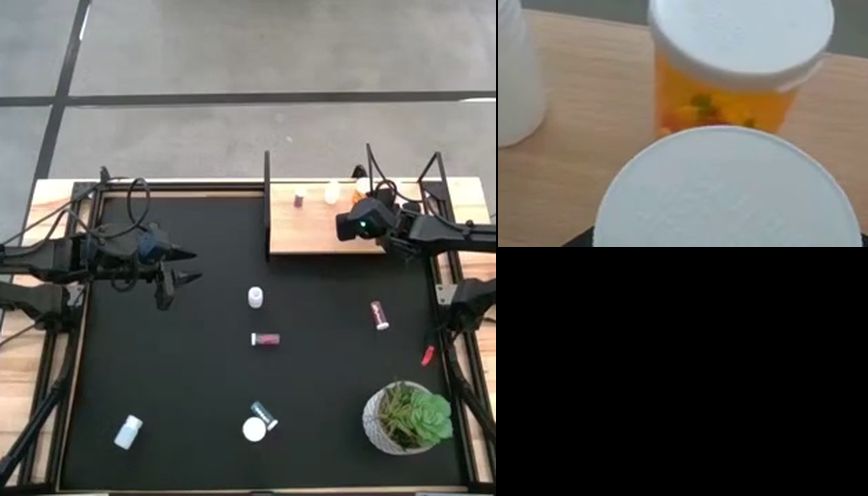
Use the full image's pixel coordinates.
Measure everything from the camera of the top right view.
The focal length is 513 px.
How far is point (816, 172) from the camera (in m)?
0.094
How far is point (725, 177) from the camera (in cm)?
9.3
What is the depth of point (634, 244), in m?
0.086
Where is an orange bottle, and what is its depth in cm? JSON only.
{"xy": [739, 40], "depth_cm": 11.7}
